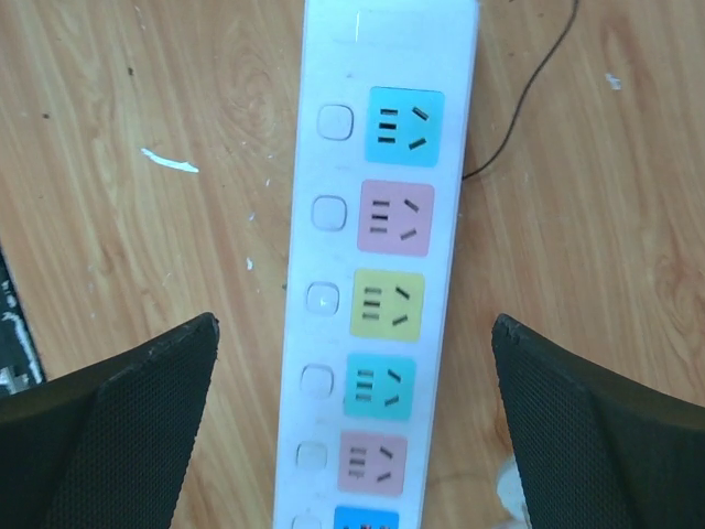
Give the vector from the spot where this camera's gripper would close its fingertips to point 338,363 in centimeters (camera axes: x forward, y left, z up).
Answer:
(8.6, 0.7, -3.0)

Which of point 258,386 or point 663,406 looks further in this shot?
point 258,386

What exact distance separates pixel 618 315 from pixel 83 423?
0.853ft

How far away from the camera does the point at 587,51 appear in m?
0.242

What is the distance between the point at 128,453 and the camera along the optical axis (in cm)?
9.7

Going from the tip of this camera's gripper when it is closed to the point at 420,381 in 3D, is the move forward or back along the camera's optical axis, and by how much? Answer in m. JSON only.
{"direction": "forward", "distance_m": 0.083}

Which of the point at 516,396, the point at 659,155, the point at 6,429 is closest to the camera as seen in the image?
the point at 6,429

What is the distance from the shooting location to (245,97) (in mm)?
259

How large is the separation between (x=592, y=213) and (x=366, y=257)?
12.8 cm

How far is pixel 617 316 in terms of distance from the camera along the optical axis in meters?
0.256

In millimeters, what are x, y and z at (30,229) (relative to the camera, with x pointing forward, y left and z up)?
(277, 184, 20)

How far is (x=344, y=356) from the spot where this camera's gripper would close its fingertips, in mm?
89

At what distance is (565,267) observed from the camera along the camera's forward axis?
25.5 cm

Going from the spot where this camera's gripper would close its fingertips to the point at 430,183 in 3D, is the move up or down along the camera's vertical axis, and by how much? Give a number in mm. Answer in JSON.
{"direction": "up", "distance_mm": 56}

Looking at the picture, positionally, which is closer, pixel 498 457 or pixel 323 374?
pixel 323 374

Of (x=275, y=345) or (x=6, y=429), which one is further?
(x=275, y=345)

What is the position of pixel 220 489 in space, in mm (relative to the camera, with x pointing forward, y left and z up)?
(285, 78, -134)

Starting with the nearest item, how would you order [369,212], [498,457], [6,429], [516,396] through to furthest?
[6,429] → [516,396] → [369,212] → [498,457]

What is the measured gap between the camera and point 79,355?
28.3 centimetres

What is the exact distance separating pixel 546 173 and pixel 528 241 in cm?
3.8

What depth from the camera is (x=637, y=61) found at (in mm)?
240

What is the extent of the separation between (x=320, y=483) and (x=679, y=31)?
0.300 metres

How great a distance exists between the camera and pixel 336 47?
0.699 feet

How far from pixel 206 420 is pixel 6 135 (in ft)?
0.647

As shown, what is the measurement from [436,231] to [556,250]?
0.264ft

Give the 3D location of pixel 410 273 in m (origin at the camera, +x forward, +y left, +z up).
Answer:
(0.225, -0.028, -0.004)

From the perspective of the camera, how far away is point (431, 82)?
0.211 m
